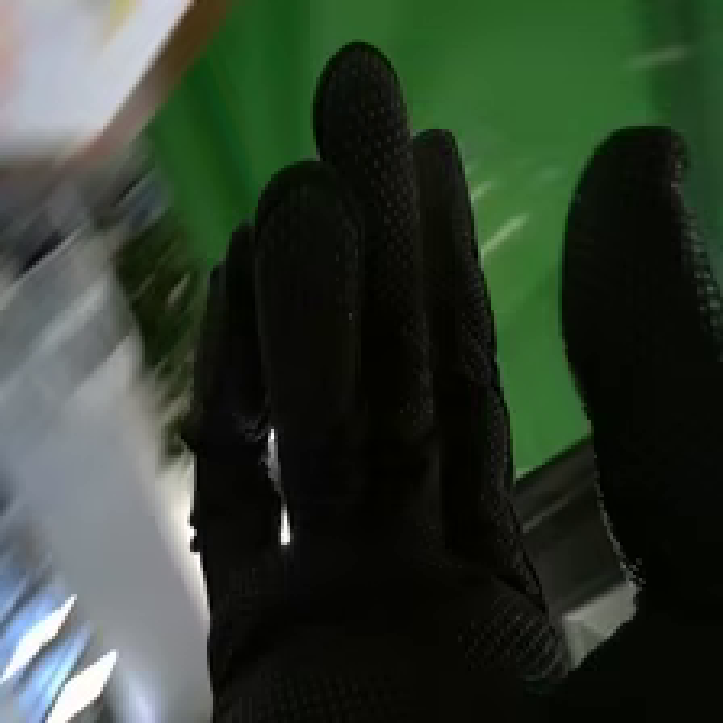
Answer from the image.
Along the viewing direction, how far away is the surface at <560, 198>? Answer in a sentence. It's about 1151 mm away.
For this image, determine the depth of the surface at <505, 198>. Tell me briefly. Approximately 1169 mm.
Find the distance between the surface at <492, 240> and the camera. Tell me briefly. About 1203 mm from the camera.
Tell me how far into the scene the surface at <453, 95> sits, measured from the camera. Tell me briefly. Roughly 1128 mm.
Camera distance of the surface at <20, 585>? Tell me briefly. Somewhere near 3100 mm.
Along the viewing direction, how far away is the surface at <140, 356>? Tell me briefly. 2438 mm from the camera.
